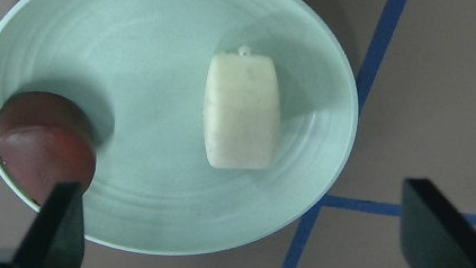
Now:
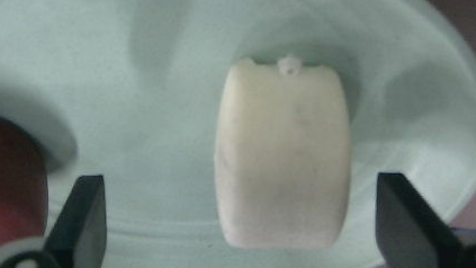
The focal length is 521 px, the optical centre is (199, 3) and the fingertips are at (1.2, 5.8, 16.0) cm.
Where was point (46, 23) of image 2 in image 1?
[110, 31]
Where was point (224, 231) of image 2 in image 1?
[208, 151]
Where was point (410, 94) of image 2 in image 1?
[310, 74]
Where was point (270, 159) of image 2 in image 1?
[234, 96]
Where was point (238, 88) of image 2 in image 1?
[217, 62]
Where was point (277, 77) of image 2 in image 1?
[238, 56]
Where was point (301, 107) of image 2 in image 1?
[250, 70]
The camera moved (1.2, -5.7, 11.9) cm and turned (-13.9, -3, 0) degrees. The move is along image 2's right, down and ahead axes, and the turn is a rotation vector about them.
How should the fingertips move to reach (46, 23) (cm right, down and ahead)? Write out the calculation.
In image 1: (110, 31)
Lens distortion: small
Corrected for the turn = (110, 31) rotated by (13.9, 3, 0) degrees = (137, -96)
Shift in y = -96 - 23 = -119 px
Pixels from centre = -96 - 3 = -99 px
Depth = (focal length * move down - pixels from centre * move ahead) / shift = (521 * (-5.7) - (-99) * 11.9) / (-119) = (-2969.7 - (-1178.1)) / (-119) = -1791.6 / (-119) = 15.1 cm
Right of the camera = (x - centre x) * depth / focal length = (46 - 199) * 15.1 / 521 = -4.4 cm
Down from the camera = (y - centre y) * depth / focal length = (23 - 3) * 15.1 / 521 = 0.6 cm
Offset = (right, down, depth) - fingertips = (-4.4, 0.6, 15.1) - (1.2, 5.8, 16.0) = (-5.6, -5.2, -0.9) cm
Between the fingers? no
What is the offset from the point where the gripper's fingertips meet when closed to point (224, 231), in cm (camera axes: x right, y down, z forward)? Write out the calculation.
In image 1: (208, 151)
Lens distortion: small
Corrected for the turn = (208, 151) rotated by (13.9, 3, 0) degrees = (235, 21)
Shift in y = 21 - 231 = -210 px
Pixels from centre = 21 - 3 = 18 px
Depth = (focal length * move down - pixels from centre * move ahead) / shift = (521 * (-5.7) - 18 * 11.9) / (-210) = (-2969.7 - 214.2) / (-210) = -3183.9 / (-210) = 15.2 cm
Right of the camera = (x - centre x) * depth / focal length = (224 - 199) * 15.2 / 521 = 0.7 cm
Down from the camera = (y - centre y) * depth / focal length = (231 - 3) * 15.2 / 521 = 6.7 cm
Offset = (right, down, depth) - fingertips = (0.7, 6.7, 15.2) - (1.2, 5.8, 16.0) = (-0.5, 0.9, -0.8) cm
Between the fingers? yes
